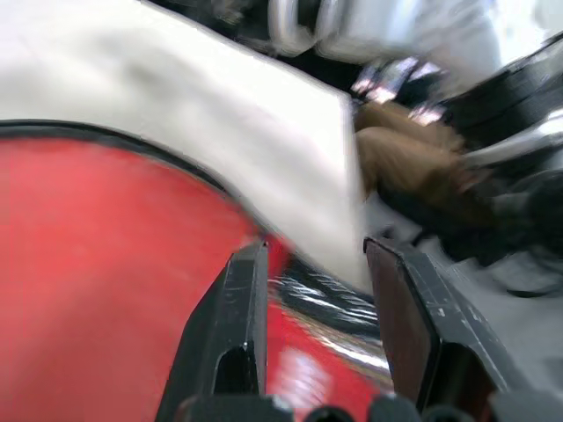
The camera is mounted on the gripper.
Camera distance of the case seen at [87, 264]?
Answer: 15.9 centimeters.
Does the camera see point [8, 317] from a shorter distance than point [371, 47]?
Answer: Yes.
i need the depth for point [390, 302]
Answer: 8.1 centimeters.
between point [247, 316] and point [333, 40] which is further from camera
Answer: Point [333, 40].
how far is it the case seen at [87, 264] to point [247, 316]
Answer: 12.7 centimeters.
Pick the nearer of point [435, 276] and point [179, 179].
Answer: Point [435, 276].
